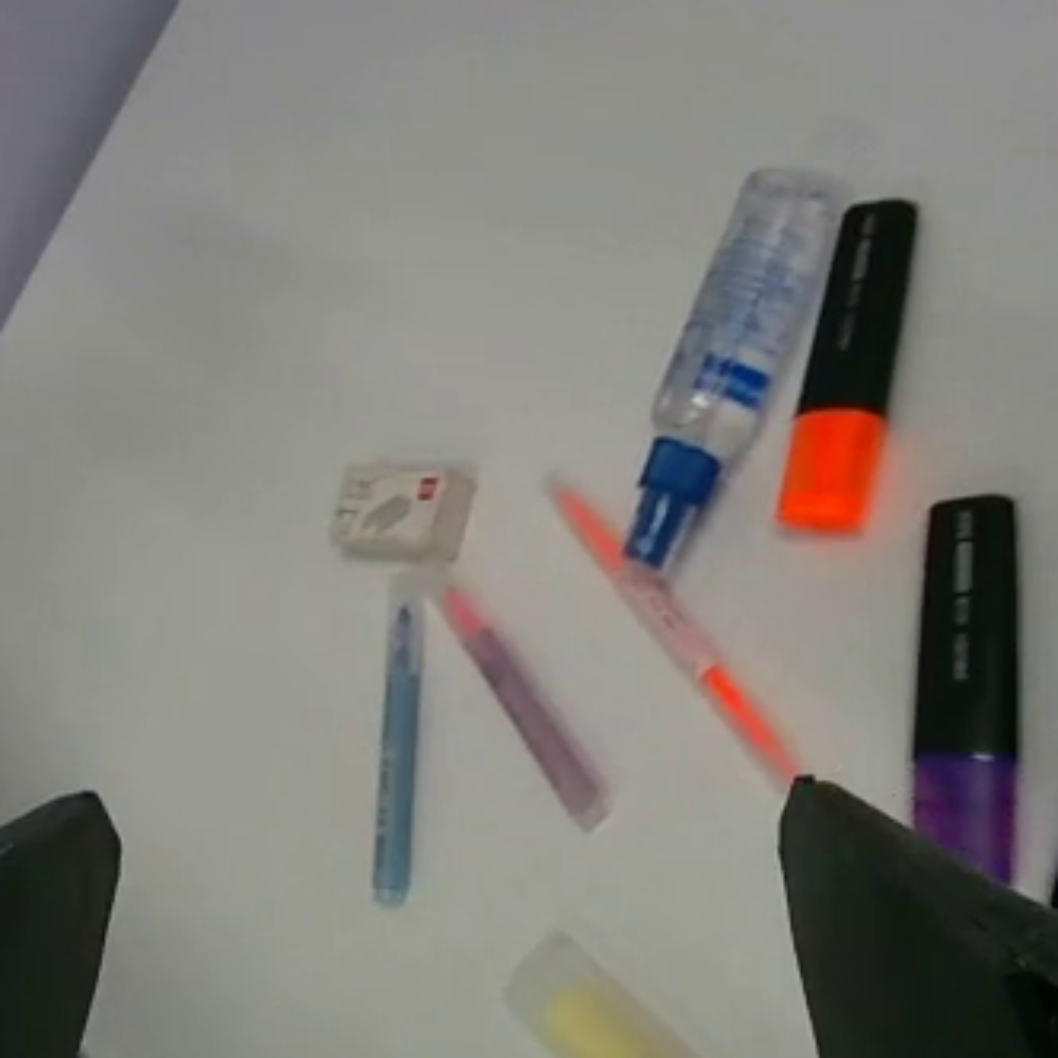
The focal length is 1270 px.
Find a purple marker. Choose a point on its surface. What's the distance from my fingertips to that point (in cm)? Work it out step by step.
Where the fingertips would meet: at (446, 816), depth ≈ 14.9 cm
Purple marker: at (963, 680), depth ≈ 31.8 cm
Ahead = object depth - fingertip depth = 31.8 - 14.9 = 16.9 cm
Right of the fingertips ≈ 12.5 cm
Down from the fingertips ≈ -1.2 cm
Straight-line distance = sqrt(ahead^2 + right^2 + down^2) = sqrt(16.9^2 + 12.5^2 + (-1.2)^2) = 21.1 cm
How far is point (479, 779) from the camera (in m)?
0.419
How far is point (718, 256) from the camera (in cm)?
41.0
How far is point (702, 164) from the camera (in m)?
0.439
